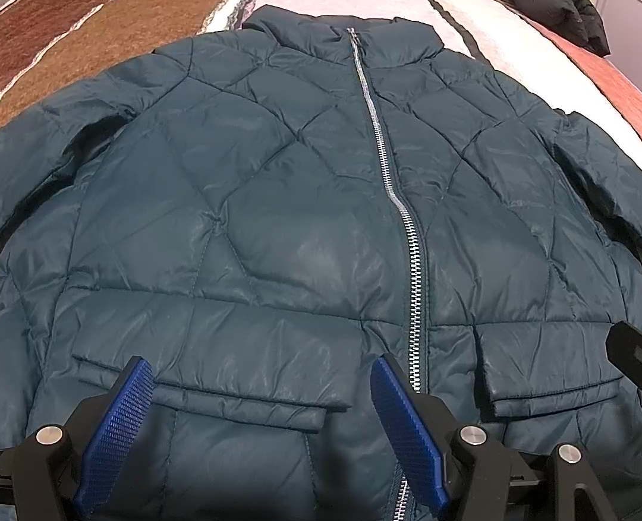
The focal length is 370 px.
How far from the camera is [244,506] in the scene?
5.26 inches

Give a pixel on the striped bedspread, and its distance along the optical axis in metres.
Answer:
[144,0], 0.532 metres

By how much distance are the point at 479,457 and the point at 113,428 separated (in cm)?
8.7

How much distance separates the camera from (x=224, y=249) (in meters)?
0.191

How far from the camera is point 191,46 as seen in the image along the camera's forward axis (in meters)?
0.327

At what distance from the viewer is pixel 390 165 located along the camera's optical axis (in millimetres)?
264

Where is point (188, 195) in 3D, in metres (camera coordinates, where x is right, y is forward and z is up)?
(-0.078, 0.207, 0.040)

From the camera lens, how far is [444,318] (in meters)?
0.193

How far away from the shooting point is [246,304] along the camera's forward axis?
0.590 feet

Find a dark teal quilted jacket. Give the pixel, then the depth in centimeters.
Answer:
[263, 214], 20.2 centimeters

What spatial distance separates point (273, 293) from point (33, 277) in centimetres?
14.7

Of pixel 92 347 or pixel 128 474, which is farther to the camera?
pixel 92 347

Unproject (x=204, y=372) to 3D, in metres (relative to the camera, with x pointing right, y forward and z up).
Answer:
(-0.052, 0.155, -0.051)

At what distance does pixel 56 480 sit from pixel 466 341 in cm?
19.4

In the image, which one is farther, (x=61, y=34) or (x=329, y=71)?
(x=61, y=34)

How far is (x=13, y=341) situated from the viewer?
0.470 feet

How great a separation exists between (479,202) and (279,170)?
14.3 centimetres

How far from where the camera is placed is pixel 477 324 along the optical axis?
194mm

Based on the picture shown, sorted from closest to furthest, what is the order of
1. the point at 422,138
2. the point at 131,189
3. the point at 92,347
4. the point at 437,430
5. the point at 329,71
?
the point at 437,430, the point at 92,347, the point at 131,189, the point at 422,138, the point at 329,71
